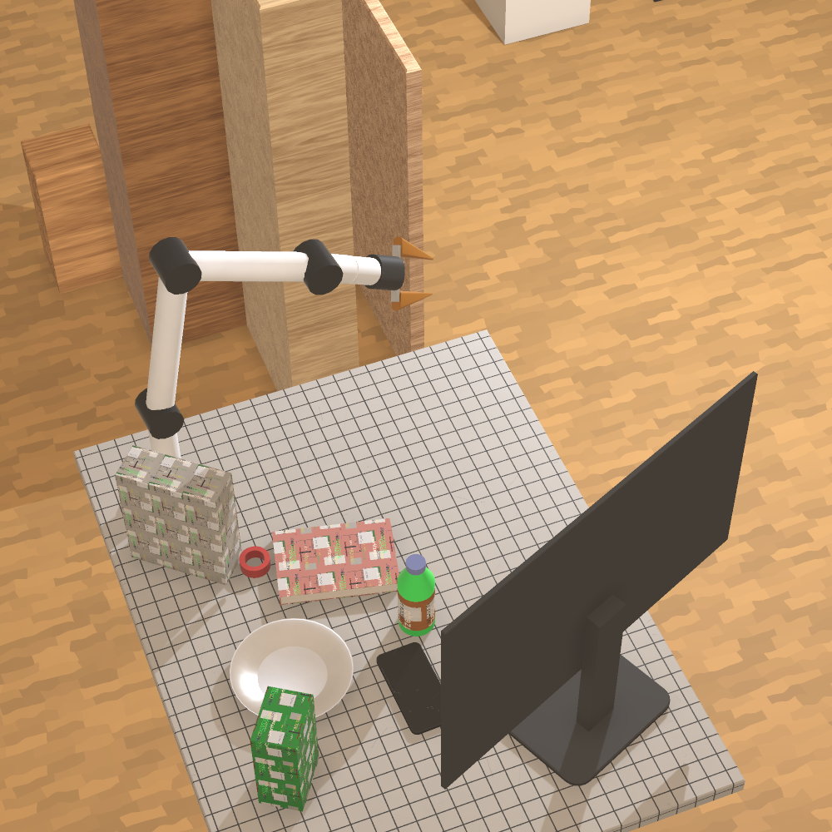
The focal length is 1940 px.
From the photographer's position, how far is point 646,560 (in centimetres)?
273.5

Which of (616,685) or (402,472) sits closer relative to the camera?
(616,685)

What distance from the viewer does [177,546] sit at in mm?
3036

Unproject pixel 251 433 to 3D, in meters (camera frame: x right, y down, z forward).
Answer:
(-0.277, 0.029, 3.277)

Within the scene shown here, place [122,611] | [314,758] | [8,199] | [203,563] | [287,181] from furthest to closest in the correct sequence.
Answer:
[8,199]
[122,611]
[287,181]
[203,563]
[314,758]

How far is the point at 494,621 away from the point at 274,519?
0.771m

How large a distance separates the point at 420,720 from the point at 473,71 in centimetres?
272.6

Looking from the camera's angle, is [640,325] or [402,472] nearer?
[402,472]

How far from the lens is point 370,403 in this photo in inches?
130.59

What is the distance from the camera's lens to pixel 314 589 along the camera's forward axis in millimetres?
3038

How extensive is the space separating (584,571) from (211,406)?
201.5 centimetres

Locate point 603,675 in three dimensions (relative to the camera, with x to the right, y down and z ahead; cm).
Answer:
(26.9, 37.2, 278.9)

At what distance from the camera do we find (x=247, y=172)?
4.070 m

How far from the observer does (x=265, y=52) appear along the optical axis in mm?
3591

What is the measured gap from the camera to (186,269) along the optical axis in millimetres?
2817

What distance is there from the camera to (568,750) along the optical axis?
285.8cm

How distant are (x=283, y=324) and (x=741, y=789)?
1.705 m
